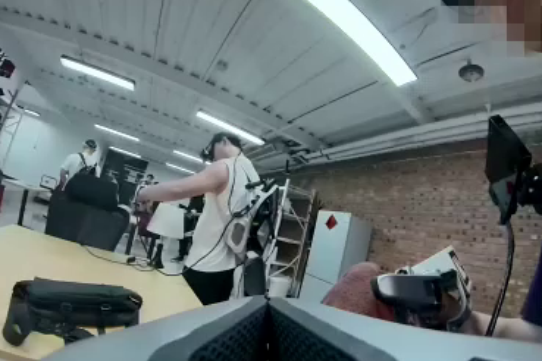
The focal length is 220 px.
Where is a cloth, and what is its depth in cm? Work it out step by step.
Location: (210, 254)
Opposite edges: (208, 271), (243, 154)
Span in the image = √((243 − 208)² + (271 − 154)²) = 122 px
True span ≈ 68.6 cm
Depth = focal length × true span / span in the image = 220 × 68.6 / 122 = 123.7 cm
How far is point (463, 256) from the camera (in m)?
1.840
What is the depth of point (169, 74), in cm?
279.5
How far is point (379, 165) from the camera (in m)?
3.121
